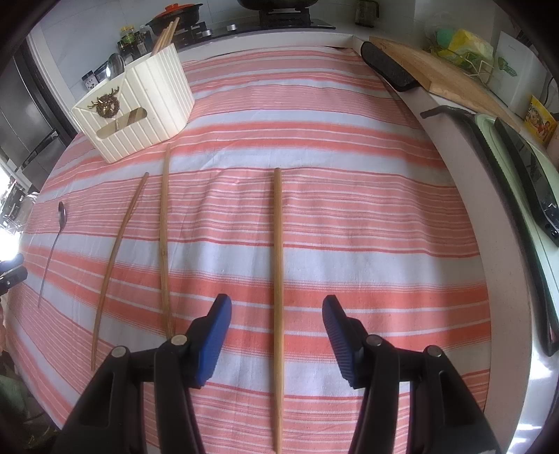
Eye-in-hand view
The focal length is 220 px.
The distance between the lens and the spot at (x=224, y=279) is 0.157 m.
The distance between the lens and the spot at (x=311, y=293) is 0.147 m.
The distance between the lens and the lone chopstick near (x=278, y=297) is 0.147 m.
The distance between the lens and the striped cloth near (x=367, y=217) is 0.167 m.
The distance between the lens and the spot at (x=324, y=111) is 0.237 m.
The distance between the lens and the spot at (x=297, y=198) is 0.183 m.
